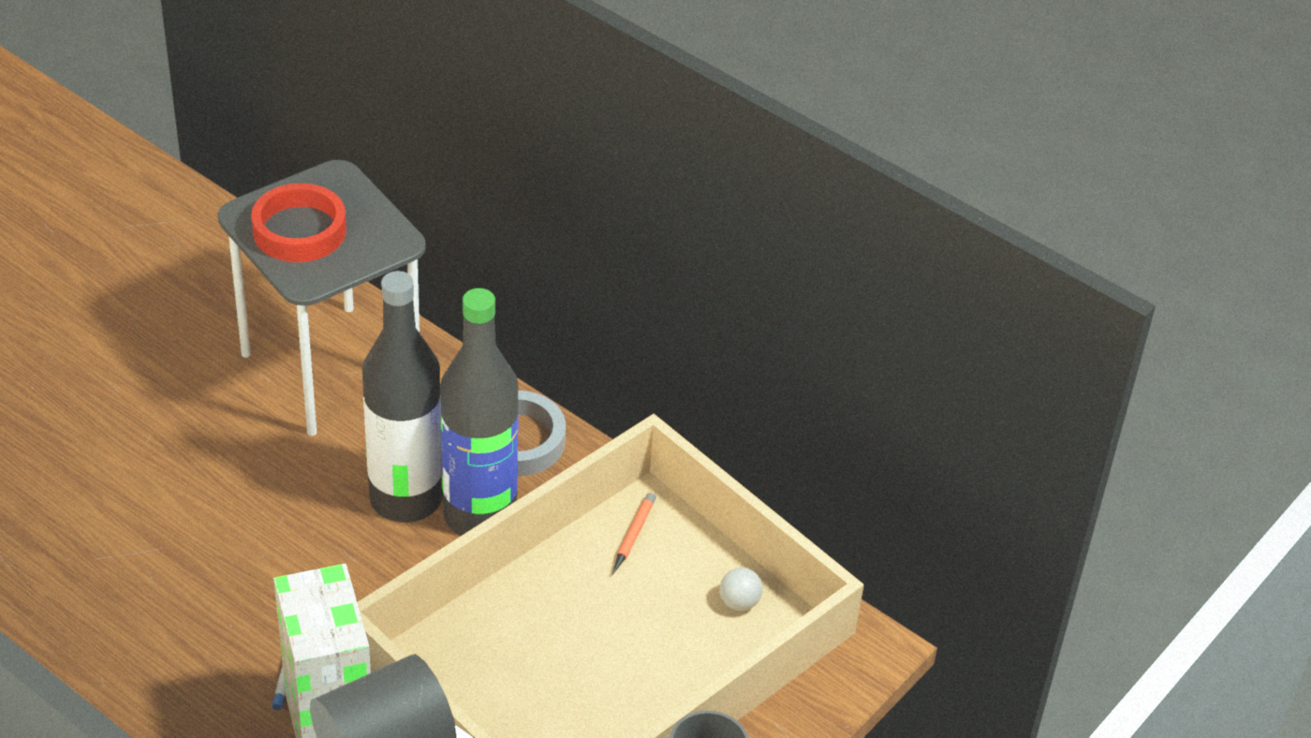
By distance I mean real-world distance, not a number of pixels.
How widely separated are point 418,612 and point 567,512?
194mm

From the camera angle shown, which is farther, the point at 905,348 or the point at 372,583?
the point at 905,348

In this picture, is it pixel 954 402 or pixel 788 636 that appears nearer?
pixel 788 636

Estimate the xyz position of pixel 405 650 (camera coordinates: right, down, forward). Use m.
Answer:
(-0.244, 0.274, 2.273)

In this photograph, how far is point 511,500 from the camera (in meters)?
2.368

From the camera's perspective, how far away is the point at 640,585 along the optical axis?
7.693ft

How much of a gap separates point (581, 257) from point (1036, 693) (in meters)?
0.752

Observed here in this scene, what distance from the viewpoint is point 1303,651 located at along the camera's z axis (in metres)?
1.952

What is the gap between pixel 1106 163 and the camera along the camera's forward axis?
13.243ft

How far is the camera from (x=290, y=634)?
2.062 meters

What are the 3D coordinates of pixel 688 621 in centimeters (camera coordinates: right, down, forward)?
(3.3, 25.0, 231.6)

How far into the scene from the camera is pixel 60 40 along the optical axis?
13.566 feet

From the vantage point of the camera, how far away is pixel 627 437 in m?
2.389

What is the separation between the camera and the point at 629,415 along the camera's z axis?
296.0cm

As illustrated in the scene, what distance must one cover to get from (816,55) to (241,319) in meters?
1.924

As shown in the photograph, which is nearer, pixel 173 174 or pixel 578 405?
pixel 173 174
